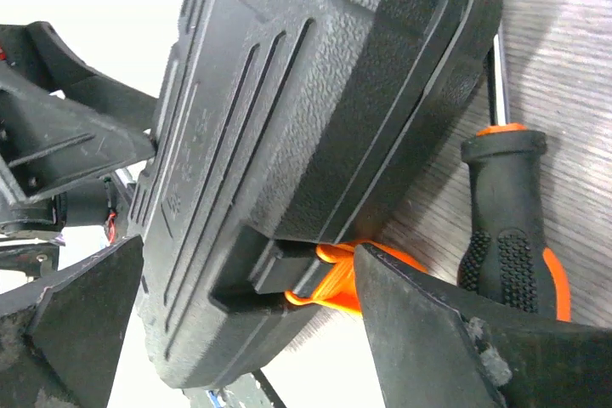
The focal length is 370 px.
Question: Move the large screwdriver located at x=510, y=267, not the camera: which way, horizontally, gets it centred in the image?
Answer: left

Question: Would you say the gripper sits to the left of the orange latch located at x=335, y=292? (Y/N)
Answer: Y

